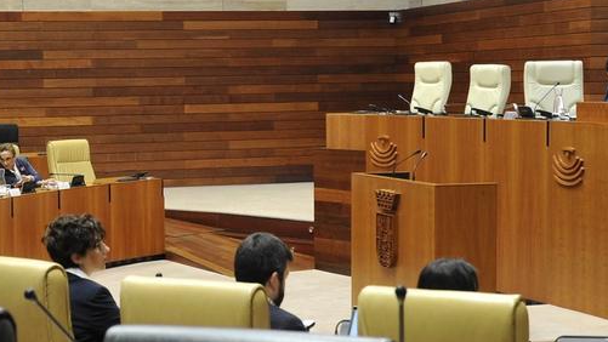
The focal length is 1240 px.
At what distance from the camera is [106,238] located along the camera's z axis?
33.2ft

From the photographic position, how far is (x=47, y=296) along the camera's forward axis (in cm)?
346

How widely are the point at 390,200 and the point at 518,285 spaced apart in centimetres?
98

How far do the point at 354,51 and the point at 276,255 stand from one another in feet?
38.7

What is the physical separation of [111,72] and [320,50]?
104 inches

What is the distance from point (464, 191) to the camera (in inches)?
290

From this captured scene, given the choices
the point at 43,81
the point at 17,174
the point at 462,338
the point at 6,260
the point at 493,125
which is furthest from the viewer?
the point at 43,81

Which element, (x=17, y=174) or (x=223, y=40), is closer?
(x=17, y=174)

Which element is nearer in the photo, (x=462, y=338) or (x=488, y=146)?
(x=462, y=338)

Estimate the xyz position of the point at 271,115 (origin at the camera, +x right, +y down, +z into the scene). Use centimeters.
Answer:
(-41, -68, 1535)

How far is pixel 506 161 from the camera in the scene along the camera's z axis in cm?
800

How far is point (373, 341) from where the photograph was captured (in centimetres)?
179

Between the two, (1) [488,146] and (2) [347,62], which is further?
(2) [347,62]

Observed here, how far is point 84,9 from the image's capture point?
1429 cm

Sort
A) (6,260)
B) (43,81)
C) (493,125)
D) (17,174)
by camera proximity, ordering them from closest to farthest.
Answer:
(6,260)
(493,125)
(17,174)
(43,81)

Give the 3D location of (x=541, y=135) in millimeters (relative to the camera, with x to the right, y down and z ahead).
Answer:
(1411, -215, 7693)

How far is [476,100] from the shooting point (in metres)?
10.2

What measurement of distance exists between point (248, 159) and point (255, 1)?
1.94 metres

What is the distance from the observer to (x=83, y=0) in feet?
46.9

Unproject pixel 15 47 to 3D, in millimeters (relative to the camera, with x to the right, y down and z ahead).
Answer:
(-3332, -1431, 14053)

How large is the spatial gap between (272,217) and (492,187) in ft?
14.5

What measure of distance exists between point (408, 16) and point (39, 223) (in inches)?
287

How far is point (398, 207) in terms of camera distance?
7.70 meters
